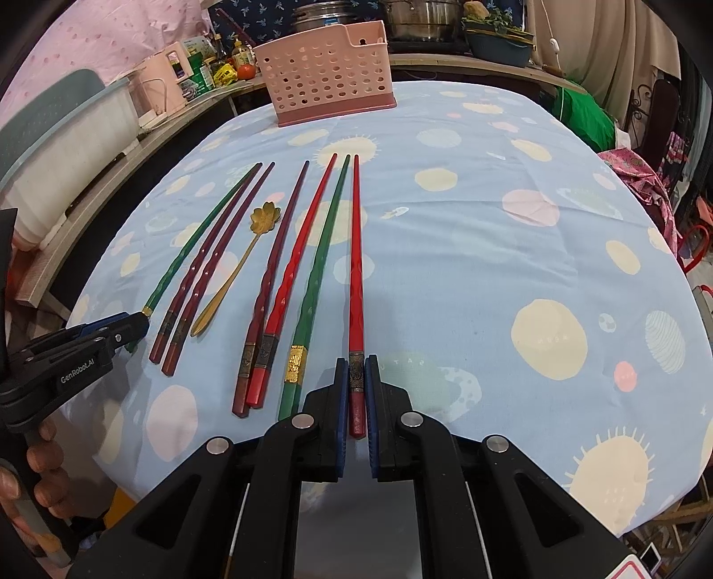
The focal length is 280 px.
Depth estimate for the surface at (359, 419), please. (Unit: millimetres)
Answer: 111 millimetres
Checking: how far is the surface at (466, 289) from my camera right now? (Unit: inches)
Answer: 5.6 inches
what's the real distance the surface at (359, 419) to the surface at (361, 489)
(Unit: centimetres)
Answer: 3.2 centimetres
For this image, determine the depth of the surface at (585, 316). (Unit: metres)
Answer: 0.118 metres
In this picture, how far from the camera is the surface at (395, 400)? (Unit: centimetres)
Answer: 8.6 centimetres
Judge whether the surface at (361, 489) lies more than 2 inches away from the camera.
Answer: yes
